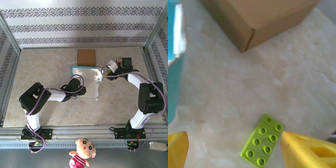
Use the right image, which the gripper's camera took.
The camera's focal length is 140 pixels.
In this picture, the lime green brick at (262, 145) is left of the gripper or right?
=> right
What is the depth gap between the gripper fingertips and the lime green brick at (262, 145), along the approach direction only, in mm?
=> 55
